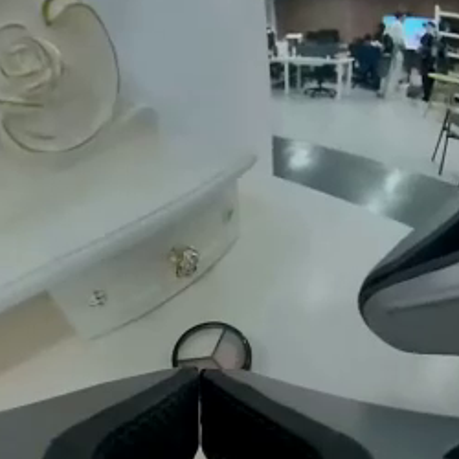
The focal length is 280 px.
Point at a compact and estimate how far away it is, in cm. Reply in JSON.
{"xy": [210, 349], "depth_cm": 17.5}
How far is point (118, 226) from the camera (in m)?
0.15
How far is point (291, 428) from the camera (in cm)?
5.9
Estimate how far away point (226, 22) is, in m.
0.34
